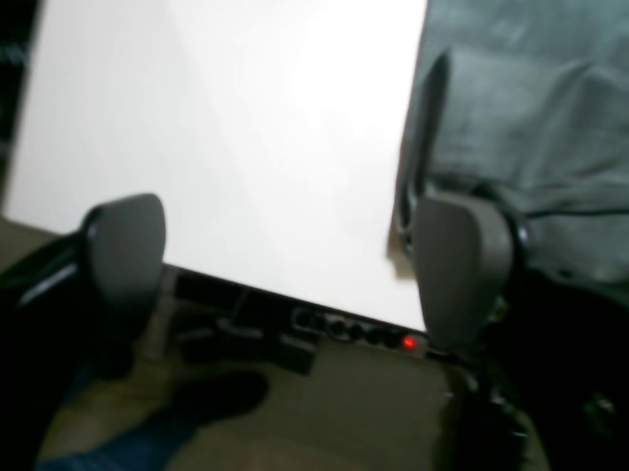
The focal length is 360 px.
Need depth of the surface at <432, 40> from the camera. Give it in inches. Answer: 6.9 in, roughly.
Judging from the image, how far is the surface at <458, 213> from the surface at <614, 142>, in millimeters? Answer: Estimated: 133 mm.
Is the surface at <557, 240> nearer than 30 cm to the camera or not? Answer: Yep
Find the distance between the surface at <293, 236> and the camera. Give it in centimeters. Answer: Roughly 17.9 cm.
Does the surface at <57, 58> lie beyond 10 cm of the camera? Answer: Yep
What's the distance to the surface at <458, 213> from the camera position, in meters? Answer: The surface at <458, 213> sits about 0.077 m away.
